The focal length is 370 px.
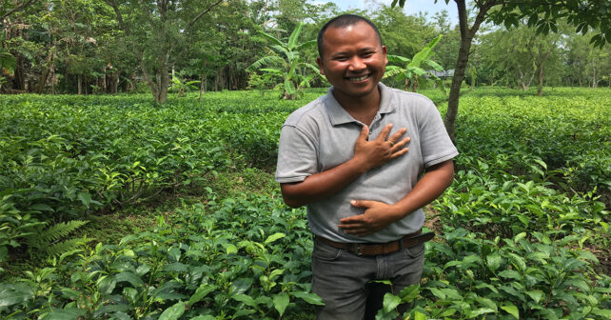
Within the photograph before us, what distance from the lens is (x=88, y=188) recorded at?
3.29 m

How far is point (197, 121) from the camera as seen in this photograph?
6.75 m

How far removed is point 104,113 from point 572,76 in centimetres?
6593

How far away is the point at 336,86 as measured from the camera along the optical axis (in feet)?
4.43

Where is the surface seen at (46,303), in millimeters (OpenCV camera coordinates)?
(-1095, 605, 1549)

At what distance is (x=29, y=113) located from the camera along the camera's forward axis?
6.64 meters

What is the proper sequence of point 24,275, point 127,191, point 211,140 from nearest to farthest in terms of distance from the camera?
point 24,275 → point 127,191 → point 211,140

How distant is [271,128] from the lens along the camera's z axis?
6477 millimetres

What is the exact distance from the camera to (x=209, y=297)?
177cm

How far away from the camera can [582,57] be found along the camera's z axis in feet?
148

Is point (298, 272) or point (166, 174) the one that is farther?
point (166, 174)

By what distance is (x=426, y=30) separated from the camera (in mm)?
34781

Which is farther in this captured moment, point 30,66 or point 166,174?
point 30,66

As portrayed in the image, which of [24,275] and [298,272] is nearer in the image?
[298,272]

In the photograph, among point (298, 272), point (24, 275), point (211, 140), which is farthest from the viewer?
point (211, 140)

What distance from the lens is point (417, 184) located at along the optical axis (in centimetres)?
136

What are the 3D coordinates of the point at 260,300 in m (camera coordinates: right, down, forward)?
(-0.20, 0.61, 1.60)

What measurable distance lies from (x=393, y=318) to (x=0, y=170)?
3417 mm

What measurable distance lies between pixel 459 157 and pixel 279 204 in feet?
8.84

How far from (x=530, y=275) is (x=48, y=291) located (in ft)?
7.31

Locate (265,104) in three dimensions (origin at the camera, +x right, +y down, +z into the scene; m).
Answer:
(-1.53, -2.11, 13.88)

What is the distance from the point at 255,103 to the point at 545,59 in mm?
18313

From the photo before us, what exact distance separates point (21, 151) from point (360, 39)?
4.15 m
